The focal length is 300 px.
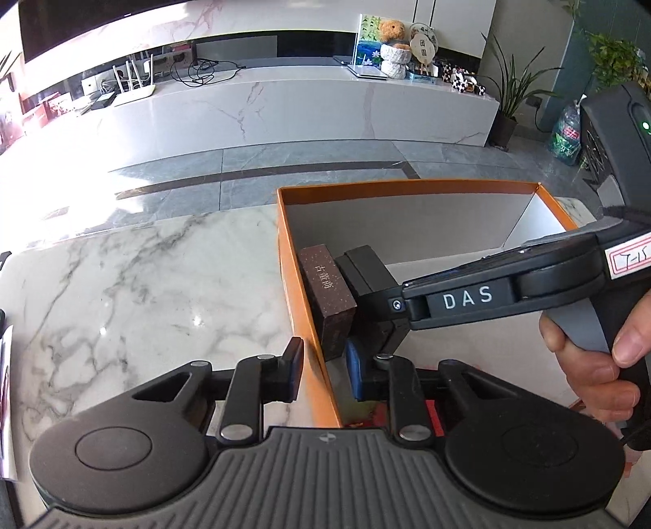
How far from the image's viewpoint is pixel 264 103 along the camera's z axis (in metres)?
1.109

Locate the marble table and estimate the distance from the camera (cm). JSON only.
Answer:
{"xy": [143, 285], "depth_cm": 29.3}

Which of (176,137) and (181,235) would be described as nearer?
(181,235)

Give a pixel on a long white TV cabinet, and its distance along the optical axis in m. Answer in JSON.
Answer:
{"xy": [285, 110], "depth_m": 1.158}

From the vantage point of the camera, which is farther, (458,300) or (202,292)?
(202,292)

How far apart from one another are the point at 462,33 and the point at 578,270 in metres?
1.787

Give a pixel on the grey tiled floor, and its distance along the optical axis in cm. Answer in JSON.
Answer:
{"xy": [309, 159], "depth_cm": 120.8}

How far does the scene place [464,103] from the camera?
1.267 meters

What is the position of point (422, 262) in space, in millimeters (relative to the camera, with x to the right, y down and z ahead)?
(112, -9, 341)

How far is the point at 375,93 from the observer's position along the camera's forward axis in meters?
1.173

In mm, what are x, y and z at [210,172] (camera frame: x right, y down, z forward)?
(-466, -393, 1113)

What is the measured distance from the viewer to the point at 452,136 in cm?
142.4

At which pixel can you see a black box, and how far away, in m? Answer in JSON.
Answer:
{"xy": [364, 273], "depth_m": 0.227}

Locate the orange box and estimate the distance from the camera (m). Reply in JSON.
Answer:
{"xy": [301, 293], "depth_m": 0.166}

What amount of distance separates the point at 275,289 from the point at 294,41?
1.421m

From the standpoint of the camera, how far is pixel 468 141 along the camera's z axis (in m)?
1.466

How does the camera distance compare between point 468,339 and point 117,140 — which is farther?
point 117,140

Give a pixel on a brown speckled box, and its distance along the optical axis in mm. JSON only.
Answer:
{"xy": [326, 289], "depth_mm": 200}

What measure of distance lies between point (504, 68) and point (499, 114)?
1.030ft

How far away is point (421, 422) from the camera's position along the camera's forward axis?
6.3cm

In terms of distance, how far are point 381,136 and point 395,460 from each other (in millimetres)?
1504

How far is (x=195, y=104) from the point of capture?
1022mm

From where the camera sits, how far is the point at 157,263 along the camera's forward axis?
31.3 cm
